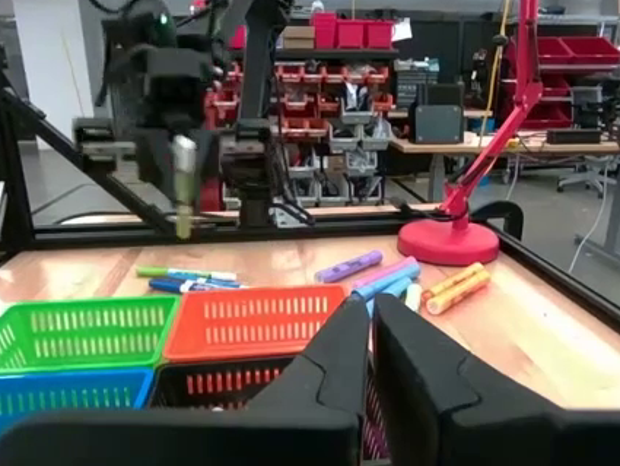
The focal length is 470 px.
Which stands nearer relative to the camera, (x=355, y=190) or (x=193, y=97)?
(x=193, y=97)

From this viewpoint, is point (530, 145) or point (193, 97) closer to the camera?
point (193, 97)

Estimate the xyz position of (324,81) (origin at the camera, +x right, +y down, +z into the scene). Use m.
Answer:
(0.068, -0.690, 2.158)

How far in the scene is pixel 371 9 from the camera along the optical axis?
393.4 centimetres

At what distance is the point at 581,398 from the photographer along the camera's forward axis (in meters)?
0.375

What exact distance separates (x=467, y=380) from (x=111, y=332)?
1.374 feet

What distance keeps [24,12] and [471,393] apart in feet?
17.141

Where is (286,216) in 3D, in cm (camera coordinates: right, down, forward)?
(-3.7, -2.6, 76.6)

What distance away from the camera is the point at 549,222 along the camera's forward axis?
3.051 m

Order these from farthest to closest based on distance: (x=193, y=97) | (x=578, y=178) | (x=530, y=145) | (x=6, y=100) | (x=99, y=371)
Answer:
(x=578, y=178) → (x=530, y=145) → (x=6, y=100) → (x=193, y=97) → (x=99, y=371)

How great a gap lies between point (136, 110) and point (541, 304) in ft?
1.524

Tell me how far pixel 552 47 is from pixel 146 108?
150.68 inches

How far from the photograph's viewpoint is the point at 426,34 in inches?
142.03

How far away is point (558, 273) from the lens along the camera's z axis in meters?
0.564

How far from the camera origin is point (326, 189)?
2288 mm

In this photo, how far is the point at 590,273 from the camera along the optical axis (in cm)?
234.3

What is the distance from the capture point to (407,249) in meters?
0.669

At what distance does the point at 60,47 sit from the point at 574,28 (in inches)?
177.10

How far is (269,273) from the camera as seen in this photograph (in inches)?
24.34

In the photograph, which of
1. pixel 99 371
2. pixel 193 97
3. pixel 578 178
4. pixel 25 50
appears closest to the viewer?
pixel 99 371

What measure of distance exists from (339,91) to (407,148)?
1.428 feet

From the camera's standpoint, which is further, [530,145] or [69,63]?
[69,63]

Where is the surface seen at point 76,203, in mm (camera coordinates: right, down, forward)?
(-1546, -194, 3174)
